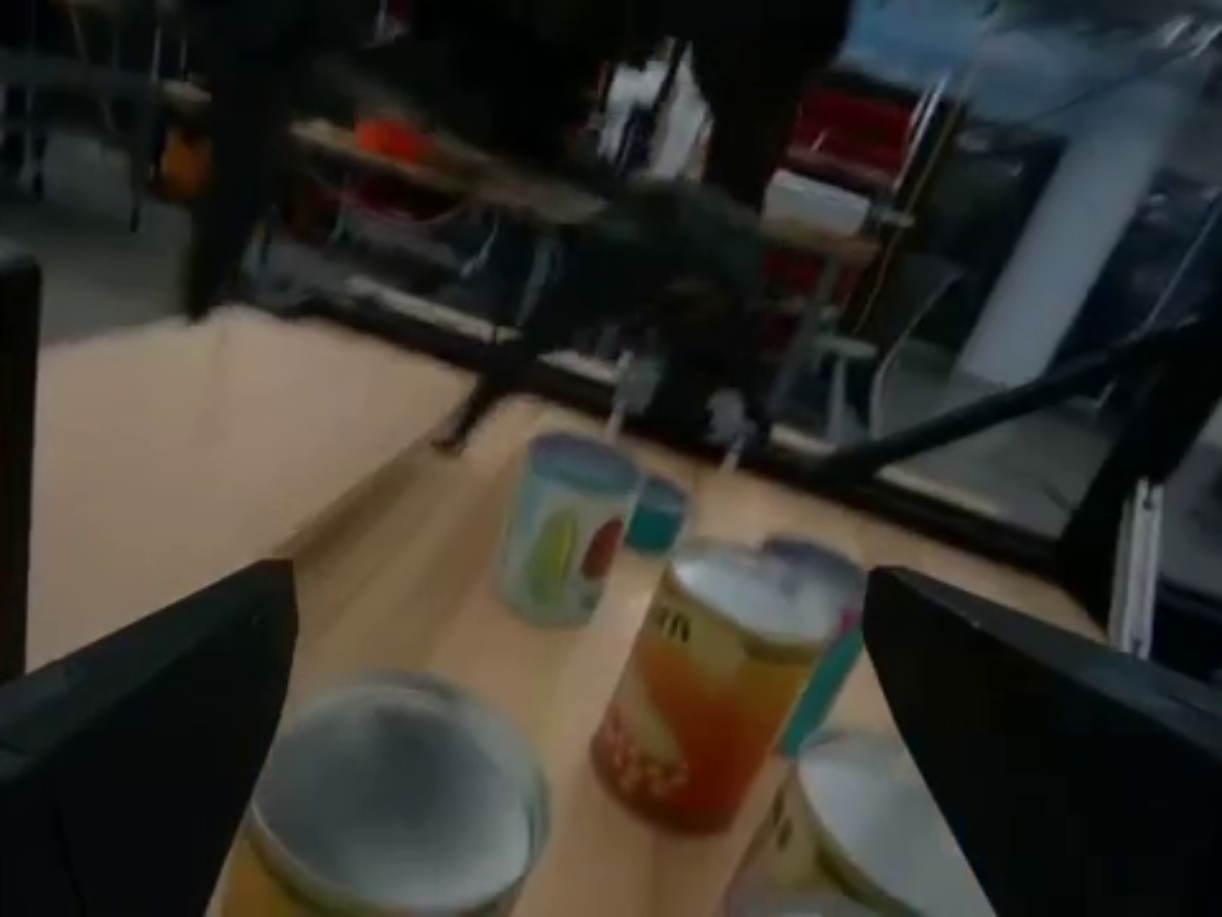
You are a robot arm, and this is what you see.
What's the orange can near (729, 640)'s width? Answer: The real-world width of the orange can near (729, 640) is close to 6 cm.
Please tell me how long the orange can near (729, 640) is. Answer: In real life, the orange can near (729, 640) is about 11 cm long.
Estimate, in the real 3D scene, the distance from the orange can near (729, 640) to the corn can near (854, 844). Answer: A string stretched from the orange can near (729, 640) to the corn can near (854, 844) would measure 9 cm.
